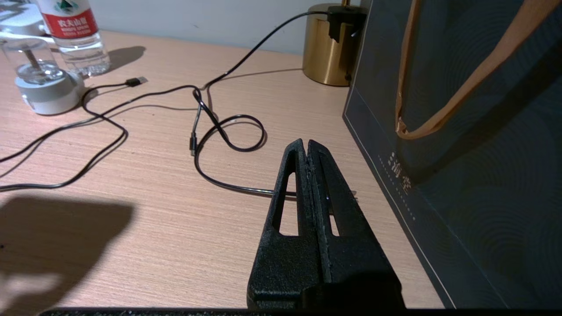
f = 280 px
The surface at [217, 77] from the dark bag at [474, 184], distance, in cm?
39.6cm
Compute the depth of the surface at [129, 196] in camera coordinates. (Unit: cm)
28.8cm
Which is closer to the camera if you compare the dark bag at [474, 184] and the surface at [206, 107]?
the dark bag at [474, 184]
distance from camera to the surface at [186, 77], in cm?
47.2cm
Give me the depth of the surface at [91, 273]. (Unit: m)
0.231m
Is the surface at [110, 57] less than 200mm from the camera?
no
